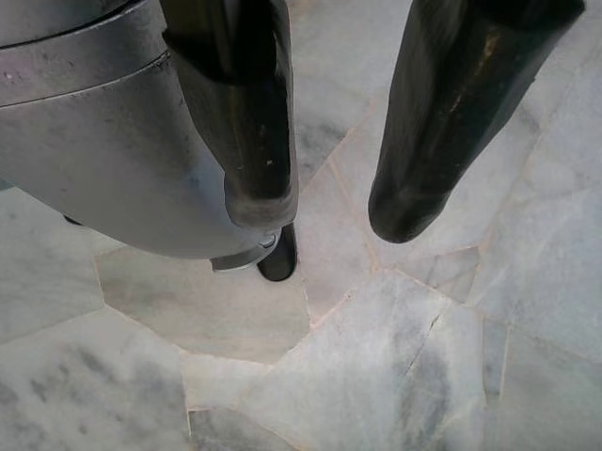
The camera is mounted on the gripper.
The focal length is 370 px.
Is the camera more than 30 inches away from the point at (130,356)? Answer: No.
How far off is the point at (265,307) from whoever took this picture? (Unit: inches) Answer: Roughly 23 inches.
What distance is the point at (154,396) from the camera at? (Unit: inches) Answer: Roughly 23 inches.
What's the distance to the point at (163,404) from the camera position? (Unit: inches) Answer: Roughly 23 inches.
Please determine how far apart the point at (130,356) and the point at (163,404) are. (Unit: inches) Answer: Roughly 4 inches.
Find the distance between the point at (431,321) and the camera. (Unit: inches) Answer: Roughly 24 inches.
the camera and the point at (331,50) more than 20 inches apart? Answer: Yes.
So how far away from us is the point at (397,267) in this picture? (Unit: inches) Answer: Roughly 24 inches.
